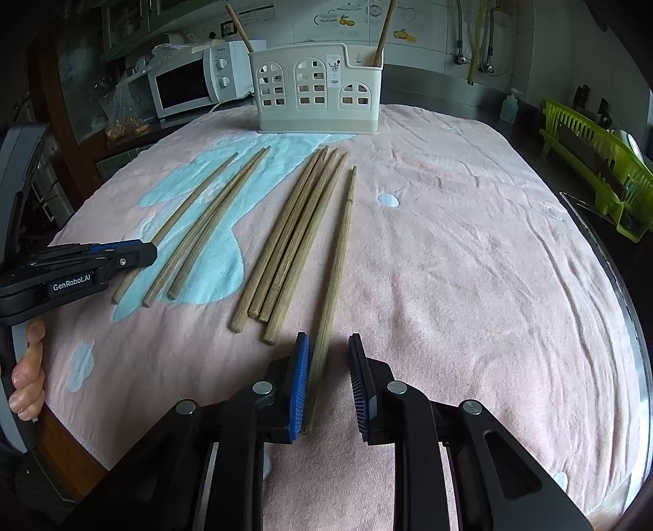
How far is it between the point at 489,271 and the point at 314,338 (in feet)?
0.439

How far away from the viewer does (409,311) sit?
140 millimetres

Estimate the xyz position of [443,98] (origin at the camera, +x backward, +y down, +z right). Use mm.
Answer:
(-805, -791, 521)

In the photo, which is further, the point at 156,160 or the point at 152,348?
the point at 156,160

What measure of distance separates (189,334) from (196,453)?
95 mm

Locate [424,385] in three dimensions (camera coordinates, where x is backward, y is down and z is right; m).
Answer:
(-0.111, 0.054, 0.050)

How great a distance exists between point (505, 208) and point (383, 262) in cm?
16.8

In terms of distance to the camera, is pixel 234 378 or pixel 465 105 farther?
pixel 465 105

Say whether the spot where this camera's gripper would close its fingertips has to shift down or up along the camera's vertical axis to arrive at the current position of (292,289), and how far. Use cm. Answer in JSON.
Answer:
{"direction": "up", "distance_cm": 2.9}

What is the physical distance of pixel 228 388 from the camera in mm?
115

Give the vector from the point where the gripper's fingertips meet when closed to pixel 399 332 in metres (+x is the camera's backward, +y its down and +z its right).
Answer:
(-0.003, -0.007, 0.040)

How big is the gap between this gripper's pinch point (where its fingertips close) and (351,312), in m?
0.025

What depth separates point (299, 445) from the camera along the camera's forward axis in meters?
0.097

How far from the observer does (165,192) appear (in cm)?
25.0

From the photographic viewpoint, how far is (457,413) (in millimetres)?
66

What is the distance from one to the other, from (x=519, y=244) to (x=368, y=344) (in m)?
0.171

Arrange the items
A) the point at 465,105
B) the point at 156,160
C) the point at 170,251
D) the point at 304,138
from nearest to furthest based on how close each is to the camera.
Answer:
1. the point at 170,251
2. the point at 304,138
3. the point at 156,160
4. the point at 465,105

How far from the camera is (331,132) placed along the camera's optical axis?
1.092 feet

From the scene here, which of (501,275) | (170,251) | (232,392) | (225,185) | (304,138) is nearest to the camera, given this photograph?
(232,392)

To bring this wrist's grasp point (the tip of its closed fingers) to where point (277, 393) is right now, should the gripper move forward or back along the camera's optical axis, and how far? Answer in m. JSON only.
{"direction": "back", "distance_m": 0.052}

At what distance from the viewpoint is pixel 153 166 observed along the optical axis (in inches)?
12.58

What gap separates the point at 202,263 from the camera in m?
0.172

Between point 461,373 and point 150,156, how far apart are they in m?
0.563

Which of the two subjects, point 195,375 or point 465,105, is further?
point 465,105

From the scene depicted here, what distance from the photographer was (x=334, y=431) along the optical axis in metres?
0.101

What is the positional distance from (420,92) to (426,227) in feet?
3.435

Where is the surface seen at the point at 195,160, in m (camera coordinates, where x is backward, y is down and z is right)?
(-0.301, -0.170, -0.188)
